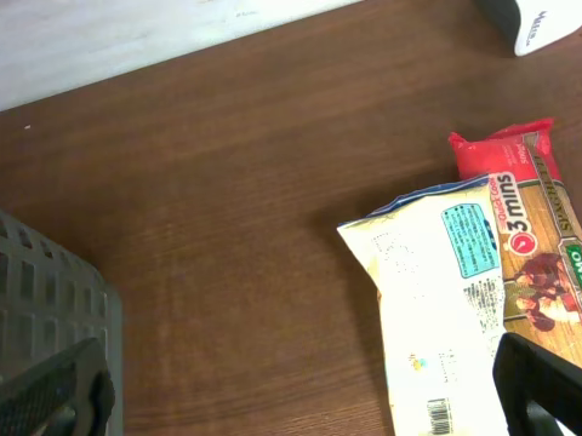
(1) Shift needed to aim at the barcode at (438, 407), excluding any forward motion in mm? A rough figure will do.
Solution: right by 106 millimetres, down by 193 millimetres
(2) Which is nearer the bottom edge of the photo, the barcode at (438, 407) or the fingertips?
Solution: the barcode at (438, 407)
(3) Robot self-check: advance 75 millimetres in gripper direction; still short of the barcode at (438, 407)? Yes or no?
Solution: yes
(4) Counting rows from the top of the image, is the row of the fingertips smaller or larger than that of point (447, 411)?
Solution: smaller
